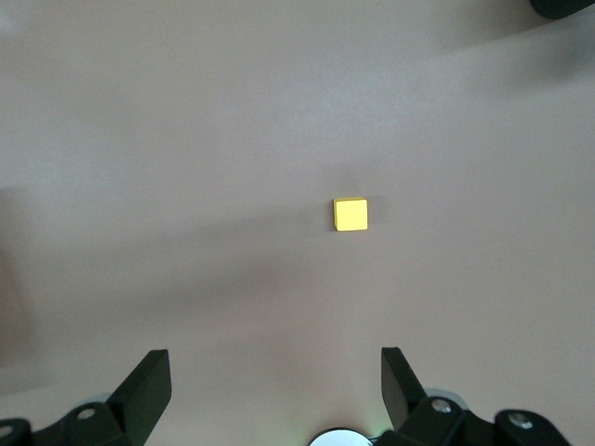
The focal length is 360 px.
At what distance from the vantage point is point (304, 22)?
0.574 meters

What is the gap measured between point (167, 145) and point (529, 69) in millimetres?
614

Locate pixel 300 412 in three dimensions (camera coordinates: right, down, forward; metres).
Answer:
(0.002, 0.374, 0.713)

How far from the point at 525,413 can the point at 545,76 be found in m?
0.662

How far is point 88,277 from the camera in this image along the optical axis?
2.181 feet

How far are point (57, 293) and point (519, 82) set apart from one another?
900mm

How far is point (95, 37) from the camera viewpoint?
0.583 meters

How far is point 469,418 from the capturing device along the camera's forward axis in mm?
103

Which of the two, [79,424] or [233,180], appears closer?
[79,424]

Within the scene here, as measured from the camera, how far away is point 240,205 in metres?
0.634

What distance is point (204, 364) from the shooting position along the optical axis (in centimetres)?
69.6

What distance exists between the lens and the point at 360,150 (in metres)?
0.612

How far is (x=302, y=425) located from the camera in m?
0.719

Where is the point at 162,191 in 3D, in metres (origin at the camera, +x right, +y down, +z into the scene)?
(-0.242, -0.057, 0.631)

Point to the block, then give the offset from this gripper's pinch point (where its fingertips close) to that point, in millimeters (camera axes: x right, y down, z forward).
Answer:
[350, 214], offset (94, -77, 426)

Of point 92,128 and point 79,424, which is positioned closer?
point 79,424

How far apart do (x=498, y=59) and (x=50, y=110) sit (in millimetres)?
752

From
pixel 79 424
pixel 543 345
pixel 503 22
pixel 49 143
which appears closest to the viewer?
pixel 79 424
